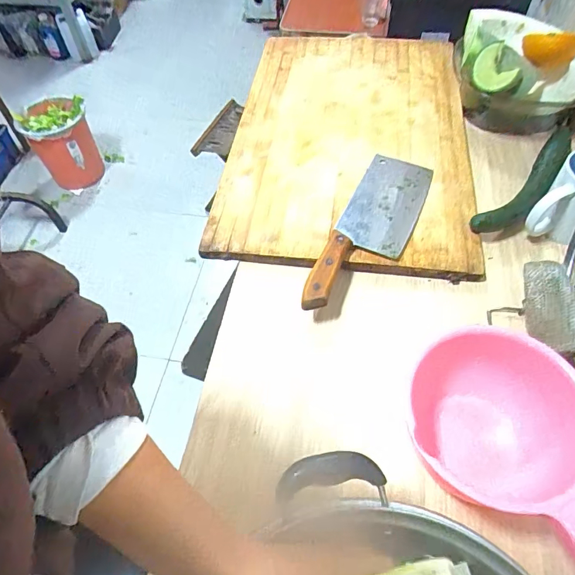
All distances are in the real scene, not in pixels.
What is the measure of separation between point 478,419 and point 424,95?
1.842 ft

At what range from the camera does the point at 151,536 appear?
23.7 centimetres

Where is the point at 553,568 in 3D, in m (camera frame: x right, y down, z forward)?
(0.233, 0.246, 0.386)

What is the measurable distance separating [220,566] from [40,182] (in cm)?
178.5

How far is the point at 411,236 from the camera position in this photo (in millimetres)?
578

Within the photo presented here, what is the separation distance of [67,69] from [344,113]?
2.172 metres

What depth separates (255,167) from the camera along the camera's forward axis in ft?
2.206

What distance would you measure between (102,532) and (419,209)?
0.518 m

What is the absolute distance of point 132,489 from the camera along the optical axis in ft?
0.776

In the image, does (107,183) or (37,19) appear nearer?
(107,183)

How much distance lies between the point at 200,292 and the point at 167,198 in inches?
18.78

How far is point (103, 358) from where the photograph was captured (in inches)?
9.77

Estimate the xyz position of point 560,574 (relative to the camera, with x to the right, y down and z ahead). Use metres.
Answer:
(0.237, 0.249, 0.383)

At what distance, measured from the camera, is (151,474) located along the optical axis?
0.244 metres

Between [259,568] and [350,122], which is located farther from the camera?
[350,122]

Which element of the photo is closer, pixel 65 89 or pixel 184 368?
pixel 184 368

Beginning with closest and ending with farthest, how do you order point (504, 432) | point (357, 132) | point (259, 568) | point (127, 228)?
point (259, 568) → point (504, 432) → point (357, 132) → point (127, 228)

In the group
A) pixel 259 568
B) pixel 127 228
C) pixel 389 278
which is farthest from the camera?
pixel 127 228

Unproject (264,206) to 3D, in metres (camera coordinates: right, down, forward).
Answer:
(-0.032, -0.113, 0.615)

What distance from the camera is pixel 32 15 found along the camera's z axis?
2158 millimetres

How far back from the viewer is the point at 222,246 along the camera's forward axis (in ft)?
1.904

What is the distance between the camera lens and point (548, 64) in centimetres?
66.5

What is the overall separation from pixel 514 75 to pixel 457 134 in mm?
108
